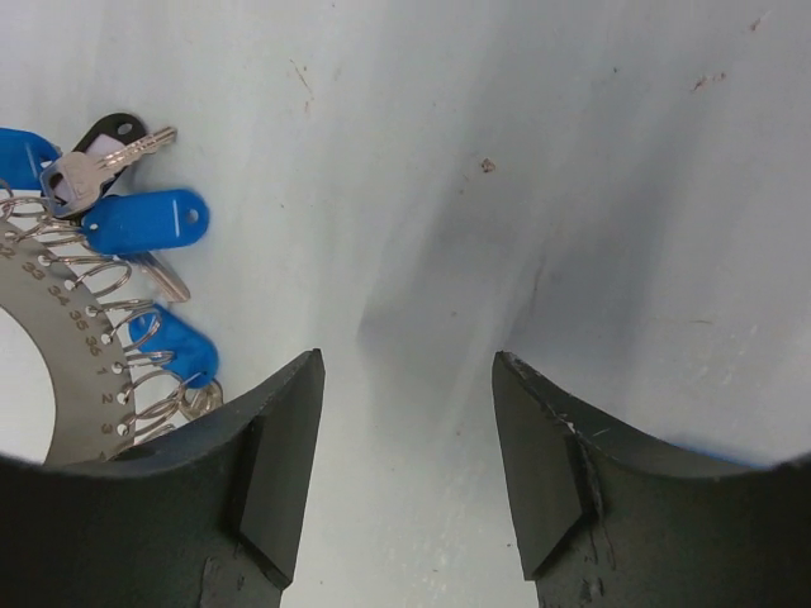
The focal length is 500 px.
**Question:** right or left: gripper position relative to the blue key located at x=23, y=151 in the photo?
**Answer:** right

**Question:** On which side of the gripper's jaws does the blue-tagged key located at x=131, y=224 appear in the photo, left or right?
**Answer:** left

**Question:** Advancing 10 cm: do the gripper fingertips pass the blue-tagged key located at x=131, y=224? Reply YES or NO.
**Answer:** YES.

